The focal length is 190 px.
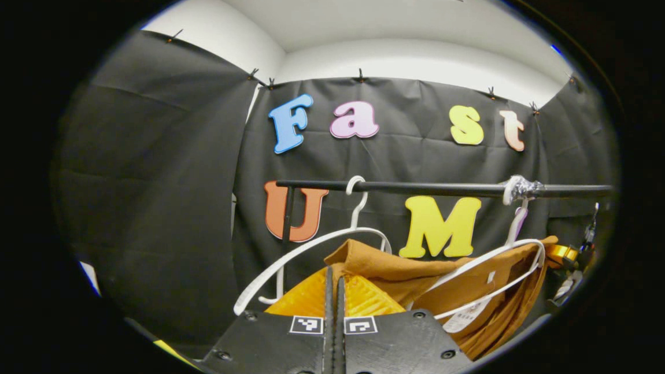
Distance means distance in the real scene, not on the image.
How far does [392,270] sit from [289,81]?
1.085 metres

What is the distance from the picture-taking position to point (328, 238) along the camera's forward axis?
0.218 meters

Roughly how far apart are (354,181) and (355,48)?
1787 mm

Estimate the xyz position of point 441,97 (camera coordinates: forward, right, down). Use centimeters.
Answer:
(67.2, 51.7, -48.8)

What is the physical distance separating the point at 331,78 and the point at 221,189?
81.9 cm

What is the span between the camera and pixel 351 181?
264 mm

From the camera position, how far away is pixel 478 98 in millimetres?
618

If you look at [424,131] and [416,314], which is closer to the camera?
[416,314]

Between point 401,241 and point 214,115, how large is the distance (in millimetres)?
998

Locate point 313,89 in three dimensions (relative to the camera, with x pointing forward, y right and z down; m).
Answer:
(0.819, -0.099, -0.561)

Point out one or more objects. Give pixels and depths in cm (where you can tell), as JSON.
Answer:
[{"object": "brown garment", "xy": [465, 289]}, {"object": "black rail", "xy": [442, 189], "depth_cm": 18.7}, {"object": "paper tag", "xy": [465, 319]}]

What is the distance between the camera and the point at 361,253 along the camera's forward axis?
0.143 m

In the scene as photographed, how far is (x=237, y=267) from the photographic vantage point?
782mm

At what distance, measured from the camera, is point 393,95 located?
2.412 feet

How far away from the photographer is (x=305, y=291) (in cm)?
10.2

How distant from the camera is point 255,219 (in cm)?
77.6

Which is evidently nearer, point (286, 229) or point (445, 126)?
point (286, 229)

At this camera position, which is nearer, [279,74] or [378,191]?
[378,191]
